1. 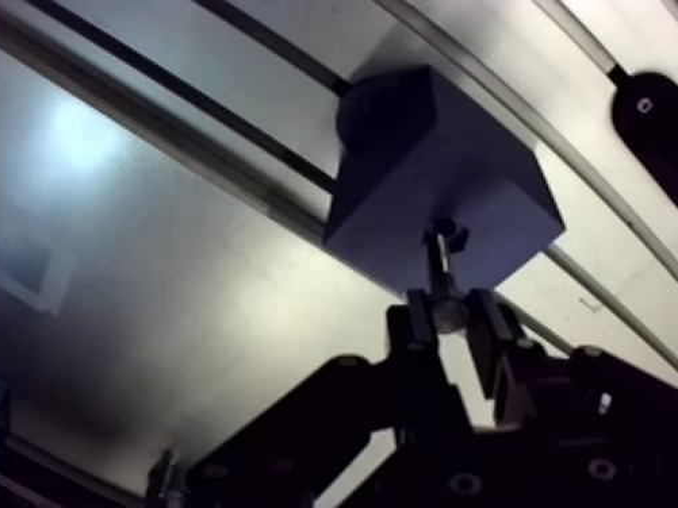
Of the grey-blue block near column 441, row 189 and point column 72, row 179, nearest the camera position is the grey-blue block near column 441, row 189.
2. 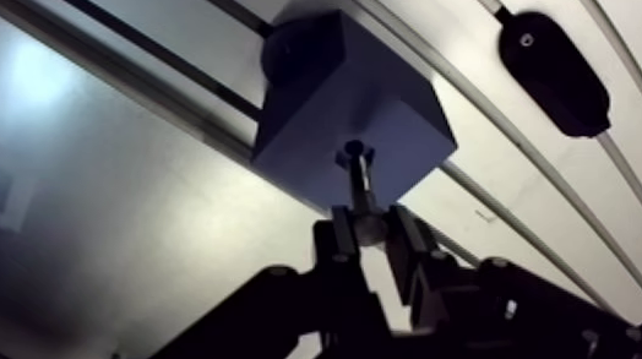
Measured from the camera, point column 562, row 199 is 340 millimeters away.
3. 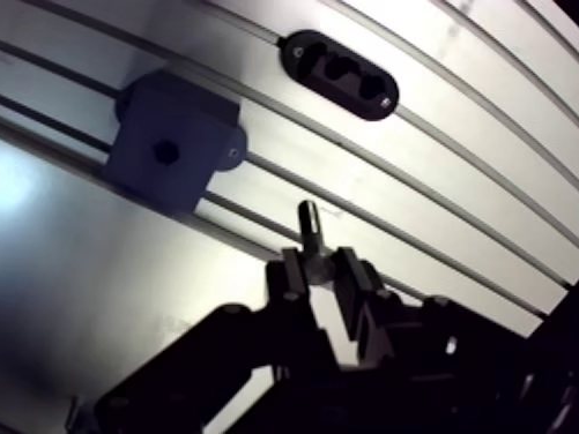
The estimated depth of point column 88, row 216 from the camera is 382 millimeters.
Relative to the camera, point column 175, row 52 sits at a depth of 331 millimeters.
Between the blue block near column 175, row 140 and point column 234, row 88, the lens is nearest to the blue block near column 175, row 140.
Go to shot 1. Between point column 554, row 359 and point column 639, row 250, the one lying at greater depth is point column 639, row 250.
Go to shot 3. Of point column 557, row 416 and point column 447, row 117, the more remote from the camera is point column 447, row 117.
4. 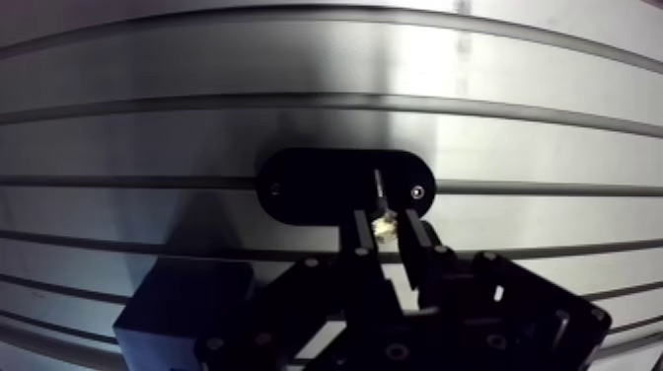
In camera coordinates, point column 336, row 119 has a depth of 212 millimeters.
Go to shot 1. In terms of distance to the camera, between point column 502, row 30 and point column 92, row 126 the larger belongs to point column 92, row 126.
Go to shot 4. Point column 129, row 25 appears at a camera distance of 195 millimeters.
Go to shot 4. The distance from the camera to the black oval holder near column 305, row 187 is 216 millimeters.
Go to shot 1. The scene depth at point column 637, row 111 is 224 millimeters.
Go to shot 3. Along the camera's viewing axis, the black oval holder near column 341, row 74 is 330 millimeters out.
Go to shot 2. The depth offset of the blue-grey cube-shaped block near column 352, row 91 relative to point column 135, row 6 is -40 millimeters.
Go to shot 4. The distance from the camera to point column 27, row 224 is 242 millimeters.
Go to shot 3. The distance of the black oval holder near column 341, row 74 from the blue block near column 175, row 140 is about 137 millimeters.
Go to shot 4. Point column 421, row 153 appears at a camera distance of 217 millimeters.
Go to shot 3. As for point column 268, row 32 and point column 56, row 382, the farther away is point column 56, row 382.
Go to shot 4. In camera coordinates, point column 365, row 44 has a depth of 196 millimeters.
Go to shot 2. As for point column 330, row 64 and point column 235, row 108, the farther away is point column 235, row 108.
